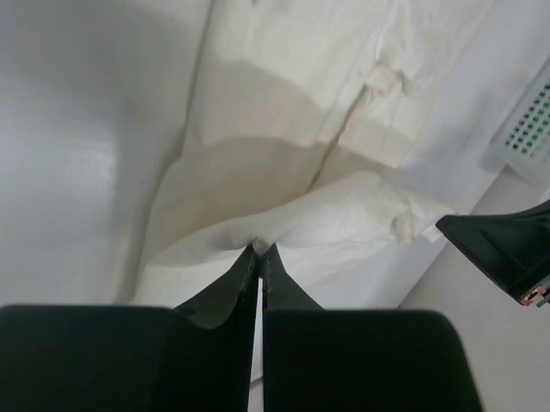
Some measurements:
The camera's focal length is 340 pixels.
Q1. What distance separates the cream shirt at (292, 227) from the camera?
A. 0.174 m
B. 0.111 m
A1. A. 0.174 m

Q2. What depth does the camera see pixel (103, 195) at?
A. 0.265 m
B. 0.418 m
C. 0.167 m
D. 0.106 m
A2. C. 0.167 m

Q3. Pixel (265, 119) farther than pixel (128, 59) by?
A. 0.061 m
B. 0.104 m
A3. A. 0.061 m

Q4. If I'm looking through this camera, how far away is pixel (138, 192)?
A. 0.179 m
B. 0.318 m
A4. A. 0.179 m

